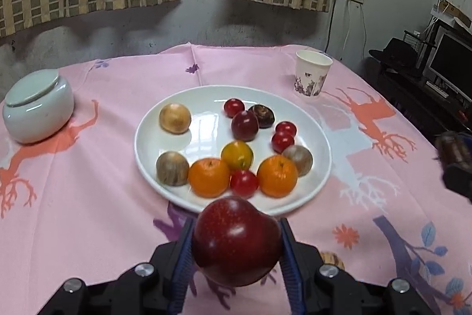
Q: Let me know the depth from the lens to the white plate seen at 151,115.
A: 329 mm
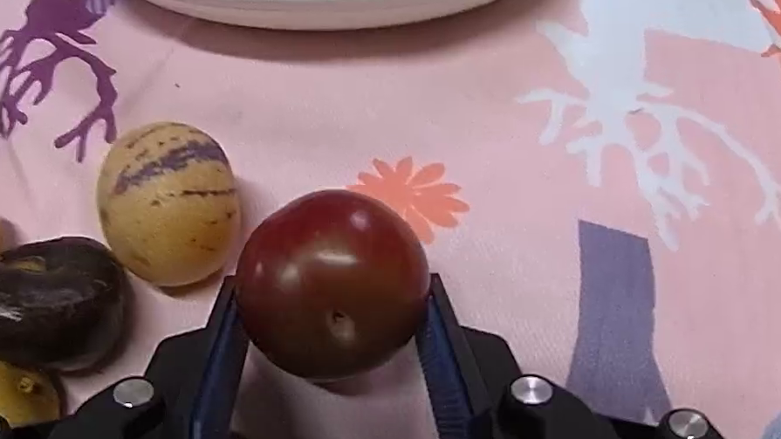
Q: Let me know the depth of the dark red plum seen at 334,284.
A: 97 mm
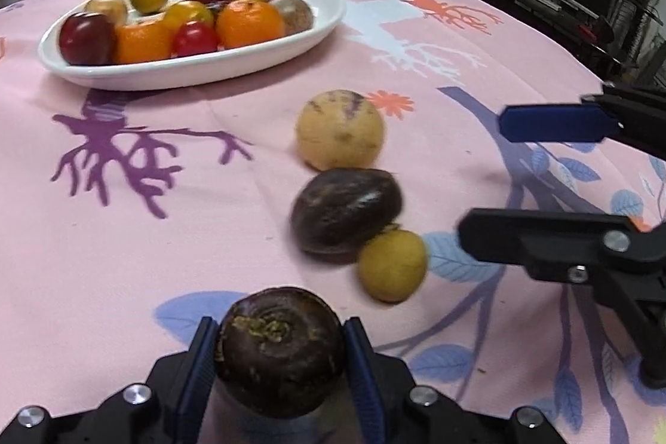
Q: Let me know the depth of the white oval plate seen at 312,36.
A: 208 mm
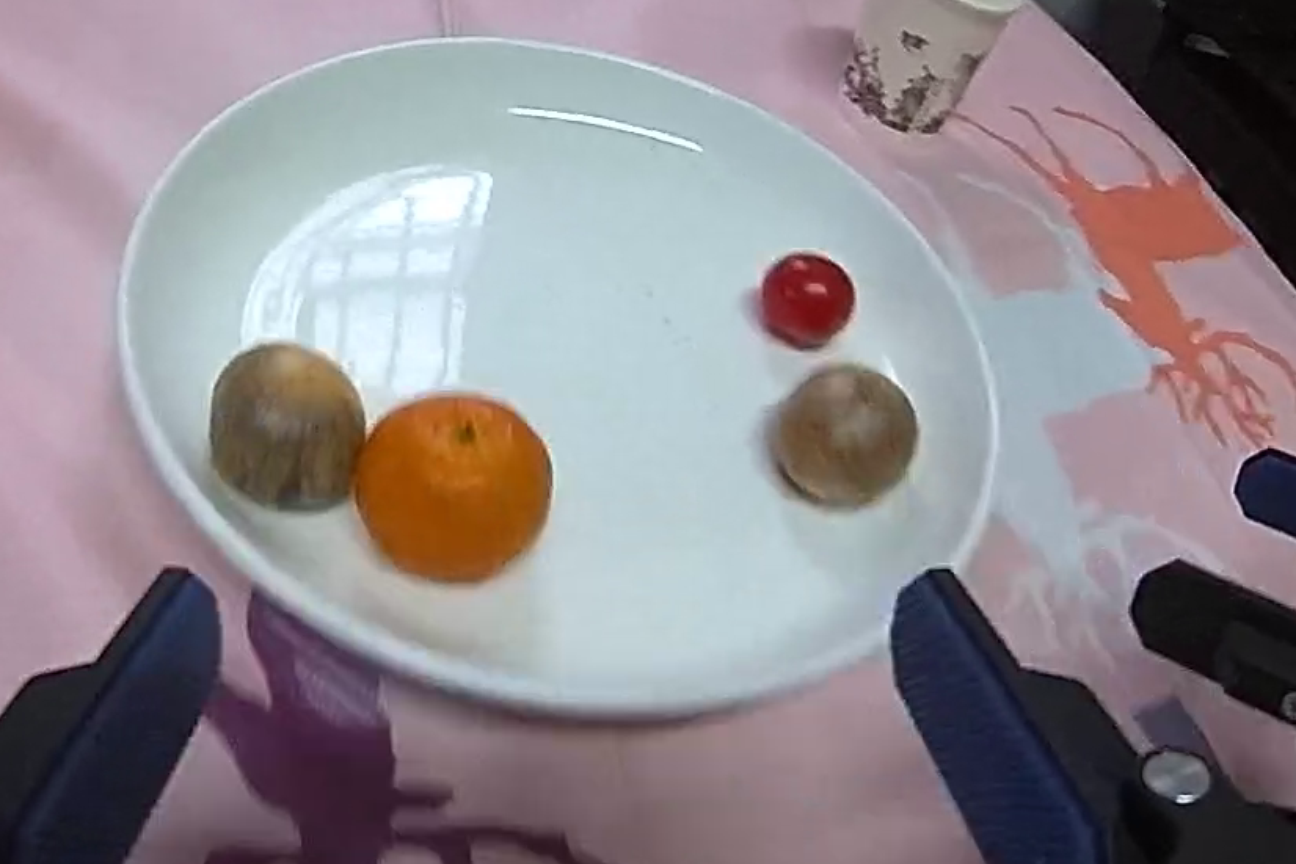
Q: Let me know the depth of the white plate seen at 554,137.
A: 346 mm
